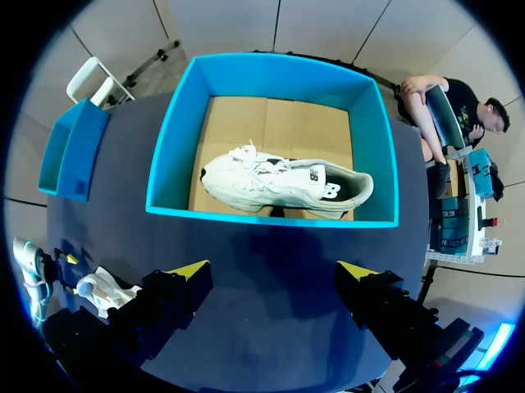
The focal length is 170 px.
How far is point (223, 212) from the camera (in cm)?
33.1
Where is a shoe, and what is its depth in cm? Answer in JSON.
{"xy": [248, 179], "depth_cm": 26.0}
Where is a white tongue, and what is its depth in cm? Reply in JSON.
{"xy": [310, 179], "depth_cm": 24.3}
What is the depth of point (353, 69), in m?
1.303
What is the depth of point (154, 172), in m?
0.196
